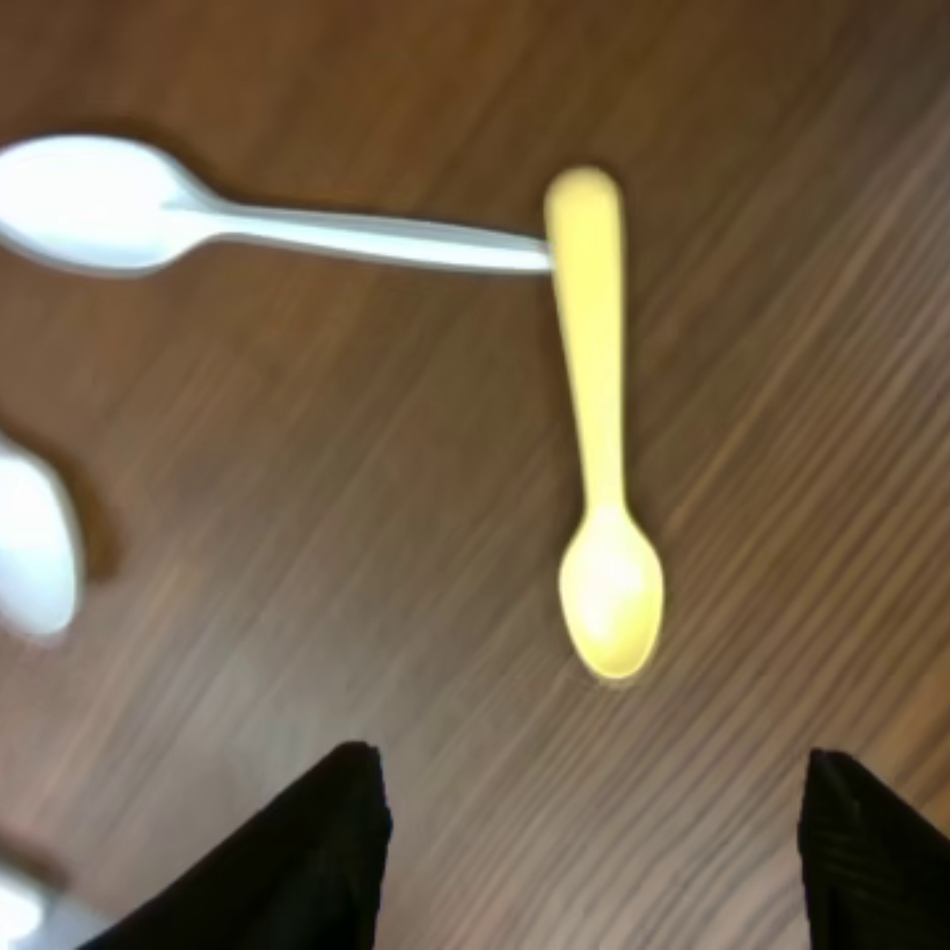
[request] Estimate how far from the lens the yellow spoon at (613, 571) is. [mm] A rough figure will do. Number only.
[reply] 272
[request] gripper to the white spoon at (14, 523): go left or go right?
[reply] left
[request] how much do we shift the wrist sideways to center the fingers on the yellow spoon at (613, 571)
[mm] A rough figure will do. Number only. Count right as positive.
[reply] 6
[request] From the camera, how far is the white spoon at (14, 523), in mm? A rough figure will do. Number only.
[reply] 272
